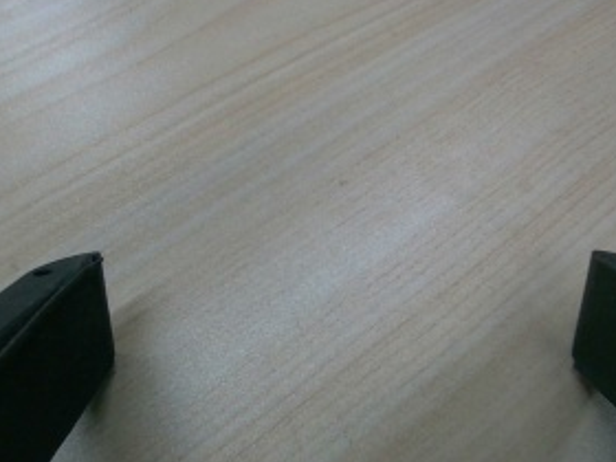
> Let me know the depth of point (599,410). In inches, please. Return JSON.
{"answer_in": 4.0}
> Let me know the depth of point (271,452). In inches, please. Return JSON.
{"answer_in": 3.7}
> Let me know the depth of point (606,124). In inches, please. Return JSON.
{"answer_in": 5.3}
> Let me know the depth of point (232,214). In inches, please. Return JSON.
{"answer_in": 4.6}
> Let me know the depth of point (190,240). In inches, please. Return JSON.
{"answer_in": 4.4}
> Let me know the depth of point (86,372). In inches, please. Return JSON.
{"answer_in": 3.0}
